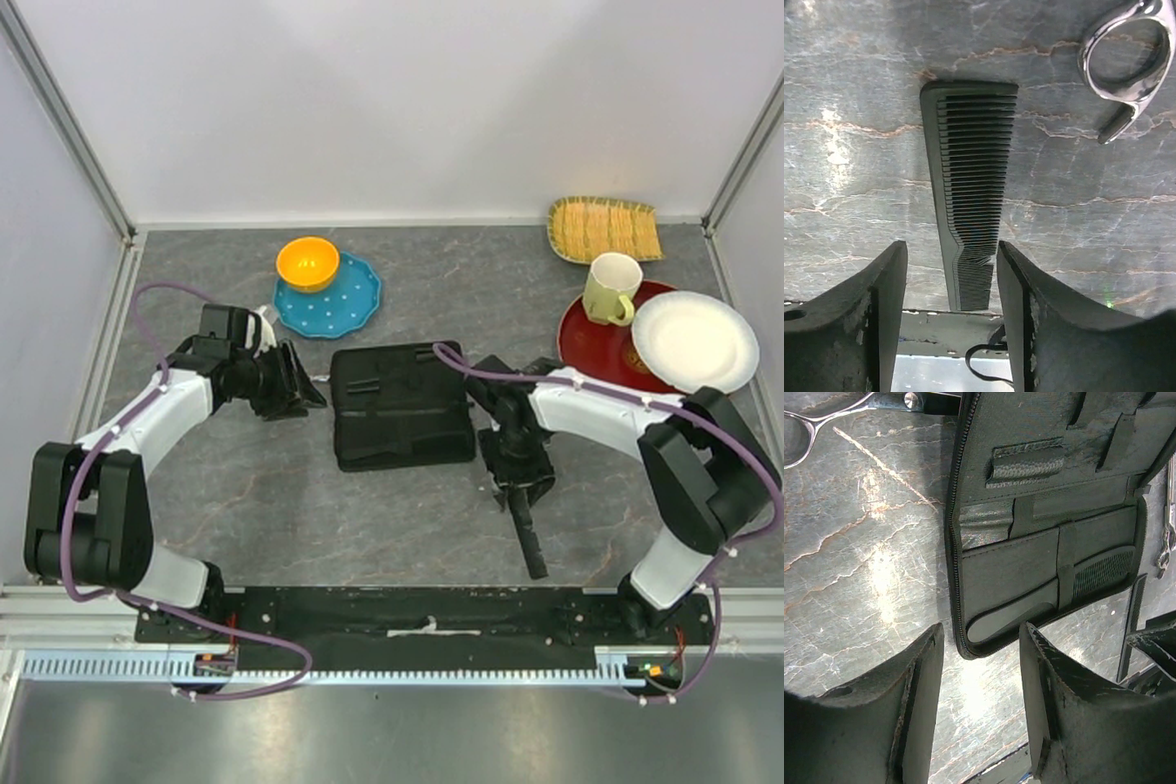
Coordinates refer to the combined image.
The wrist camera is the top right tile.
Gripper aimed at the black comb at (971, 190), within 50 mm? Reply YES or NO.
Answer:
YES
Along the tool's pointing axis, how far past the tip is the black comb at (971, 190)? In mm, please. A rough figure will do.
Answer:
In the pointing direction, the distance still to close between the jaws and the black comb at (971, 190) is 10 mm.
